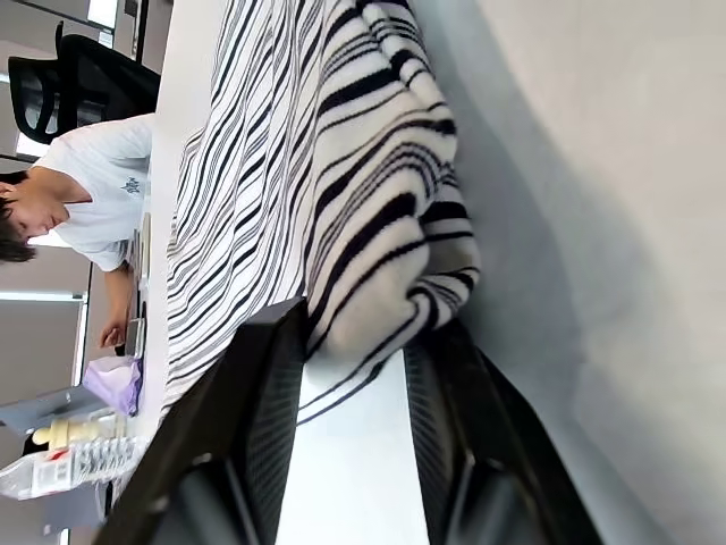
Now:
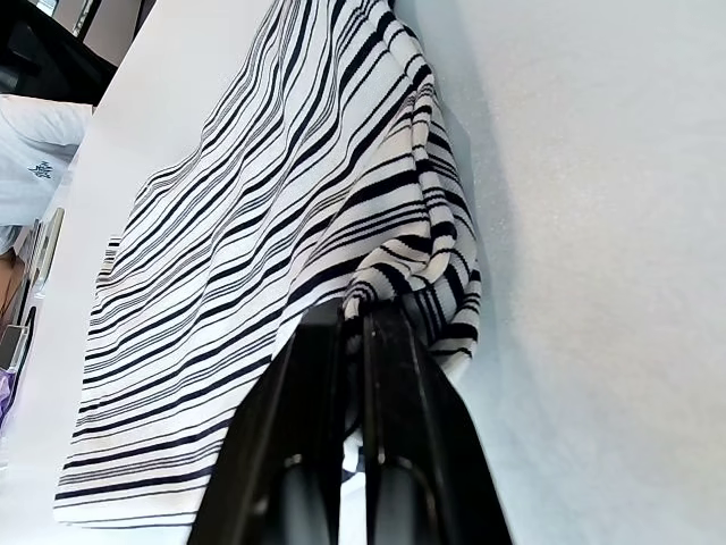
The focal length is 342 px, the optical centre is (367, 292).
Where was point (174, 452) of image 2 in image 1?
hidden
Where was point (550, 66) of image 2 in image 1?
out of view
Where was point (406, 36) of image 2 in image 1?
out of view
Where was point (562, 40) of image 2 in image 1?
out of view
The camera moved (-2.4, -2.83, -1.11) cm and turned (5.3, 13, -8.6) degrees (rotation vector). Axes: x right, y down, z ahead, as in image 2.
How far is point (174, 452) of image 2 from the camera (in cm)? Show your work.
Same point in image 1: hidden, so can't triangulate
Estimated depth ~ 20.3 cm
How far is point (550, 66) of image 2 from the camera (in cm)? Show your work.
Same point in image 1: out of view, so can't triangulate
Estimated depth ~ 12.4 cm
